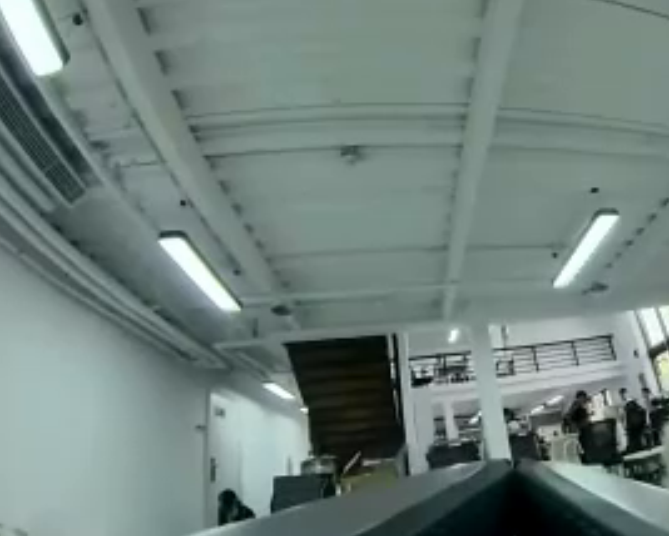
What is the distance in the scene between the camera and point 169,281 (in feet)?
12.720

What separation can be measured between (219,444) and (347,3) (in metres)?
5.432

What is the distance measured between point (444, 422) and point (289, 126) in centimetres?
429.8

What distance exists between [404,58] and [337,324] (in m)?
3.295

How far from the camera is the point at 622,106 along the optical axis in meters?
1.676

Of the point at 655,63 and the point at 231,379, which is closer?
the point at 655,63

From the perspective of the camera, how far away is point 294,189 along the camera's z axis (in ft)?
8.882

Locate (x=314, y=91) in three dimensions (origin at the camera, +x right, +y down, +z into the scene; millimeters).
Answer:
(-148, -913, 1989)

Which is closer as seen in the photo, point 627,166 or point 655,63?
point 655,63

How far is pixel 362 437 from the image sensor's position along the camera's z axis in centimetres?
533.3

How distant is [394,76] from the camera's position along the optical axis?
6.062ft

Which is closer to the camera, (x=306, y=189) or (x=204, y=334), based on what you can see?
(x=306, y=189)

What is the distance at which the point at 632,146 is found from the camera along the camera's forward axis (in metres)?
1.908

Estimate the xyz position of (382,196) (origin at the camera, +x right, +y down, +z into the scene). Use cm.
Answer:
(31.8, -50.6, 271.1)

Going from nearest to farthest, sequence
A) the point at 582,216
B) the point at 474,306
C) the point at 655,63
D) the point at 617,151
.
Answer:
the point at 655,63, the point at 617,151, the point at 582,216, the point at 474,306

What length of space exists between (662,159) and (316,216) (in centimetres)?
264.0

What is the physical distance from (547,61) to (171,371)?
15.930ft

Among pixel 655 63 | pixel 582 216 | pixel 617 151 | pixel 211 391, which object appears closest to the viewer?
pixel 655 63

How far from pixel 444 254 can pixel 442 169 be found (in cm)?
112.3

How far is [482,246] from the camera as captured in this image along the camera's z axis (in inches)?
126.18

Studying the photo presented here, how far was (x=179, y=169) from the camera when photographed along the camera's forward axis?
7.531 ft

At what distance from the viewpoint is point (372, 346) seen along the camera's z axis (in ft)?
15.930

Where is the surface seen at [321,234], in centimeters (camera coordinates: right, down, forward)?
(-10.4, -26.9, 319.0)
